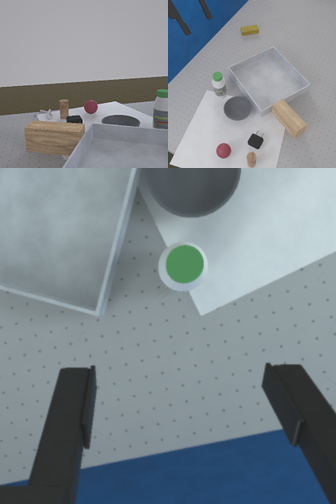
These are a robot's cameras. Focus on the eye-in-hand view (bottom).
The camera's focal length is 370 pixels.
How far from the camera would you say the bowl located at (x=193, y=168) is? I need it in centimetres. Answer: Around 38 centimetres
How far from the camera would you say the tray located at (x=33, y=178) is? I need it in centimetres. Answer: Around 38 centimetres
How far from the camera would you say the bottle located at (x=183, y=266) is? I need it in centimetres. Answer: Around 30 centimetres
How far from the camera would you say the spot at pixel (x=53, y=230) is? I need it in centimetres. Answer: Around 39 centimetres
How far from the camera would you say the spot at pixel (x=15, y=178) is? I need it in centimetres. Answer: Around 38 centimetres
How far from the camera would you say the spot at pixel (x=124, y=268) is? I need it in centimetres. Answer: Around 40 centimetres
